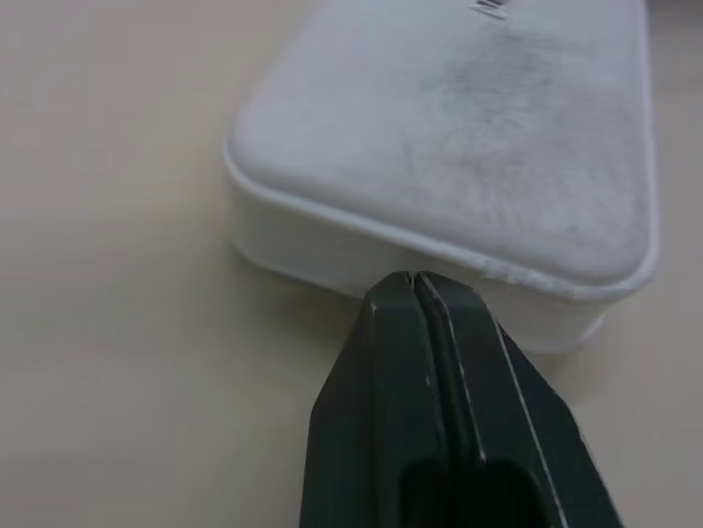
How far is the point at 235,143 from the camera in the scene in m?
0.100

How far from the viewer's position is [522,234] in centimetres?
9.3

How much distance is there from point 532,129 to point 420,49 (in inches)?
1.21

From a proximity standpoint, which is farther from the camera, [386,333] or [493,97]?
[493,97]

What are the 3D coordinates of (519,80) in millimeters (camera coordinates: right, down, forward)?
(36, -39, 115)

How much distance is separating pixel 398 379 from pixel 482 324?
0.051 ft

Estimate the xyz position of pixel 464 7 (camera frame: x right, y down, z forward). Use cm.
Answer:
(2.7, -6.2, 12.8)

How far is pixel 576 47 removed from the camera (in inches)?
4.93

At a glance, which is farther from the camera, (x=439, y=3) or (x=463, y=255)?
(x=439, y=3)

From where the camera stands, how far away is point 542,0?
134mm

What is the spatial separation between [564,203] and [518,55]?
0.042 meters

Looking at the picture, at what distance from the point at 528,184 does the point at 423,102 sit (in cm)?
2.7

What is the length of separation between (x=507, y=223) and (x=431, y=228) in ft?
0.044

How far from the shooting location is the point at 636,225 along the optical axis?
0.098m

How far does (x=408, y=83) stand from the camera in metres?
0.111

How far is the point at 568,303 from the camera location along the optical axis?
3.76 inches

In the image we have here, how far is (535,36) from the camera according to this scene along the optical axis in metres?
0.125

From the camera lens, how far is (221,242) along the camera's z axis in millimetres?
125

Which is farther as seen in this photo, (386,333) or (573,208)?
(573,208)

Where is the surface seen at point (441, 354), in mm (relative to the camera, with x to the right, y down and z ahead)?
(11, 11, 67)
